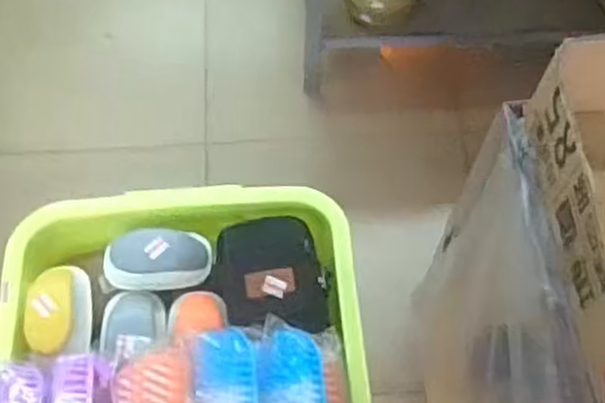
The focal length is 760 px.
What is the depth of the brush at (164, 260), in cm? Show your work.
Edges: (103, 260), (212, 260)
Actual span across the view ≈ 11.7 cm
Apparent span = 212 − 103 = 109 px
Distance = focal length × actual span ÷ apparent span = 760 × 11.7 ÷ 109 = 81.6 cm
